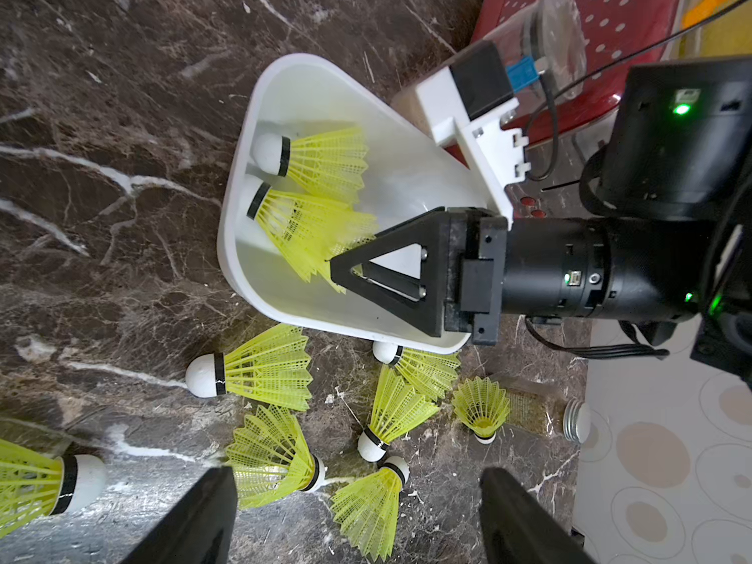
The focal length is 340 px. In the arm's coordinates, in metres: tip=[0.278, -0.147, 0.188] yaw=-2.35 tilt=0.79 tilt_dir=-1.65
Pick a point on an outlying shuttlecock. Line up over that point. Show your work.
Outlying shuttlecock: pixel (262, 371)
Spot straight below the gripper: (210, 378)
Offset right in the image ~ 0.030 m
Offset up in the image ~ 0.003 m
Image right, in the arm's axes = (cos(yaw), sin(yaw)) = (cos(-2.35), sin(-2.35)) = (-0.703, -0.711)
Image up, in the arm's axes = (-sin(yaw), cos(yaw)) = (0.711, -0.703)
Move = offset right * image right + offset up * image up = 0.030 * (-0.703, -0.711) + 0.003 * (0.711, -0.703) = (-0.019, -0.023) m
Goal = tip + move = (0.278, -0.147) + (-0.019, -0.023) = (0.259, -0.170) m
Length of the move = sqrt((-0.019)**2 + (-0.023)**2) = 0.030 m
Lined up already (within 0.02 m)? 0.030 >= 0.02, so no
